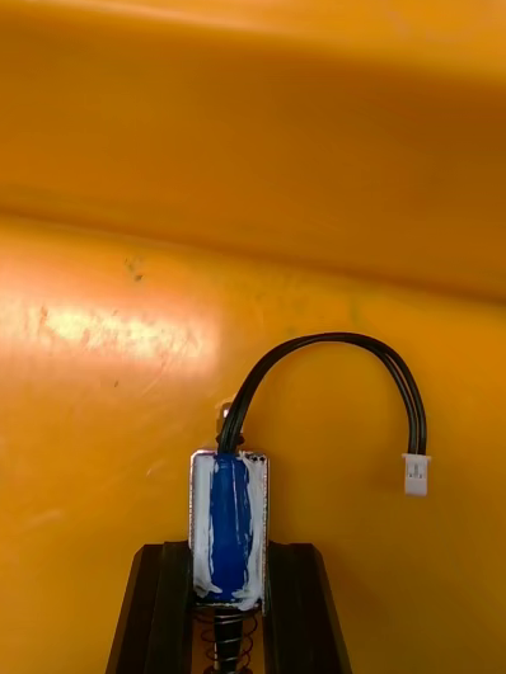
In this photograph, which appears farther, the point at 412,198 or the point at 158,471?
the point at 158,471

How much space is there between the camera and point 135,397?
0.372 feet

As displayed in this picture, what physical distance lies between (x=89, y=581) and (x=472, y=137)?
109 millimetres

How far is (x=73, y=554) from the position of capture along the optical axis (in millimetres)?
107

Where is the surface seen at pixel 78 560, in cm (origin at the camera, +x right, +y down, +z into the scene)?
(-3.8, 4.8, 10.7)

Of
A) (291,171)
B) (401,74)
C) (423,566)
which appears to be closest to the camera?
(401,74)

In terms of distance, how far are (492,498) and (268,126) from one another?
0.092 metres

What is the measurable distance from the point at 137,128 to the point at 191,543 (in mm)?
78

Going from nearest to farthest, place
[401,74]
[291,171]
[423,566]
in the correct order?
1. [401,74]
2. [291,171]
3. [423,566]

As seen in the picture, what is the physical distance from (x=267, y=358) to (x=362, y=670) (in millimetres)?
68

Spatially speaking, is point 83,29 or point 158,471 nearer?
point 83,29

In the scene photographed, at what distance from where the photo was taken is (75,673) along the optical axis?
103 millimetres

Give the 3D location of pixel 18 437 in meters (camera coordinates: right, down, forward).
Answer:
(-0.053, 0.023, 0.111)

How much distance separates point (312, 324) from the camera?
0.118 m

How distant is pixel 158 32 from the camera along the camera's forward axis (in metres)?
0.059

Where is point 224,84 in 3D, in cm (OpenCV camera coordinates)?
(-0.4, -3.4, 6.5)

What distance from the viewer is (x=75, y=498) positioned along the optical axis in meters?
0.109

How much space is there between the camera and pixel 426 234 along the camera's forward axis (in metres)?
0.095

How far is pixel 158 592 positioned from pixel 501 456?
0.079 m

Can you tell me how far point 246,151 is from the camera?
0.079 metres

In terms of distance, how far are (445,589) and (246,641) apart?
0.044m

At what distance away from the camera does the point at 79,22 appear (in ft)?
0.194

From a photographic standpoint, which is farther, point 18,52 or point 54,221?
point 54,221
